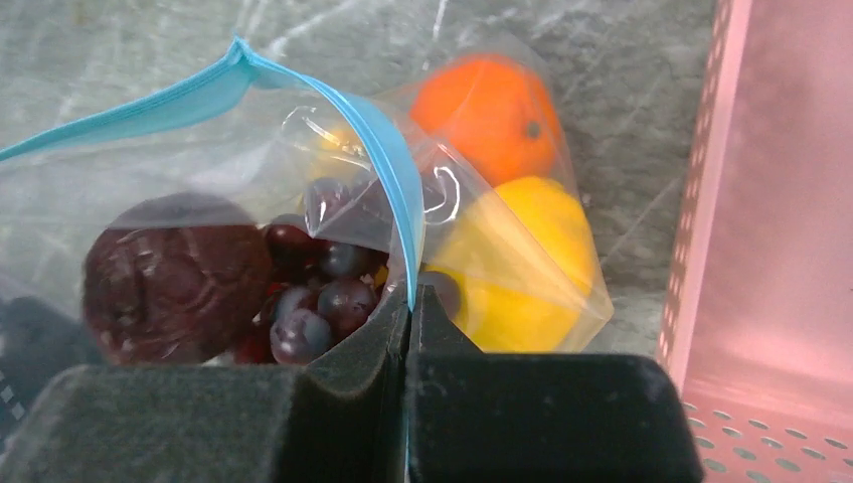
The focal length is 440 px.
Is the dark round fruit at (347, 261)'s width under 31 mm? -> yes
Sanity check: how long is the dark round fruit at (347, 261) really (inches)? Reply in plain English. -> In real life, the dark round fruit at (347, 261) is about 0.9 in long.
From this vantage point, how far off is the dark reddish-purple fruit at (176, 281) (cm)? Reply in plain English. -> From the viewpoint of this photo, the dark reddish-purple fruit at (176, 281) is 15.2 cm away.
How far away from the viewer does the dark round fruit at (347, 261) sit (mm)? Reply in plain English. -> From where the picture was taken, the dark round fruit at (347, 261) is about 187 mm away.
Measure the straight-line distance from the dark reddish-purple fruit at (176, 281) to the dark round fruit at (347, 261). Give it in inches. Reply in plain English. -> The direct distance between the dark reddish-purple fruit at (176, 281) and the dark round fruit at (347, 261) works out to 2.5 in.
